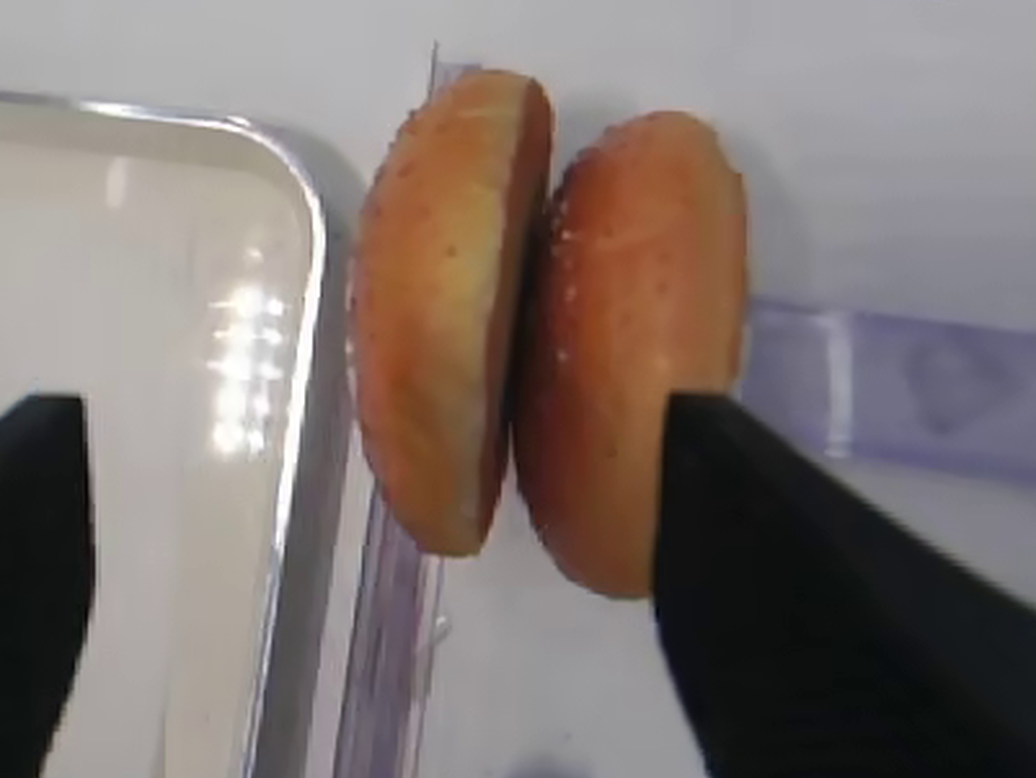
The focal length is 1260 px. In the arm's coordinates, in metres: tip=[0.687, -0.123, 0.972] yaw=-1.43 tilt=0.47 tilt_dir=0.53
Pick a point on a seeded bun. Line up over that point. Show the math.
Seeded bun: at (634, 350)
Where the gripper would land: (461, 402)
Offset right in the picture ~ 0.026 m
Offset up in the picture ~ 0.008 m
Picture right, in the arm's axes = (cos(yaw), sin(yaw)) = (cos(-1.43), sin(-1.43)) = (0.140, -0.990)
Picture up, in the arm's axes = (-sin(yaw), cos(yaw)) = (0.990, 0.140)
Move = offset right * picture right + offset up * picture up = 0.026 * (0.140, -0.990) + 0.008 * (0.990, 0.140) = (0.012, -0.025) m
Target = tip + move = (0.687, -0.123) + (0.012, -0.025) = (0.699, -0.148) m
Distance to move = sqrt(0.012**2 + (-0.025)**2) = 0.028 m
Lined up before the move (within 0.02 m)? 0.028 >= 0.02, so no
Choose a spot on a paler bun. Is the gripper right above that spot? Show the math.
Paler bun: at (448, 308)
Where the gripper would land: (461, 402)
Offset right in the picture ~ -0.002 m
Offset up in the picture ~ 0.014 m
Picture right, in the arm's axes = (cos(yaw), sin(yaw)) = (cos(-1.43), sin(-1.43)) = (0.140, -0.990)
Picture up, in the arm's axes = (-sin(yaw), cos(yaw)) = (0.990, 0.140)
Move = offset right * picture right + offset up * picture up = -0.002 * (0.140, -0.990) + 0.014 * (0.990, 0.140) = (0.014, 0.004) m
Target = tip + move = (0.687, -0.123) + (0.014, 0.004) = (0.701, -0.119) m
Distance to move = sqrt(0.014**2 + 0.004**2) = 0.015 m
Lined up (within 0.02 m)? 0.015 < 0.02, so yes
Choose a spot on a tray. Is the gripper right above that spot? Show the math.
Tray: at (280, 412)
Where the gripper would land: (461, 402)
Offset right in the picture ~ -0.056 m
Offset up in the picture ~ -0.013 m
Picture right, in the arm's axes = (cos(yaw), sin(yaw)) = (cos(-1.43), sin(-1.43)) = (0.140, -0.990)
Picture up, in the arm's axes = (-sin(yaw), cos(yaw)) = (0.990, 0.140)
Move = offset right * picture right + offset up * picture up = -0.056 * (0.140, -0.990) + (-0.013) * (0.990, 0.140) = (-0.021, 0.054) m
Target = tip + move = (0.687, -0.123) + (-0.021, 0.054) = (0.666, -0.069) m
Distance to move = sqrt((-0.021)**2 + 0.054**2) = 0.058 m
Lined up (within 0.02 m)? 0.058 >= 0.02, so no
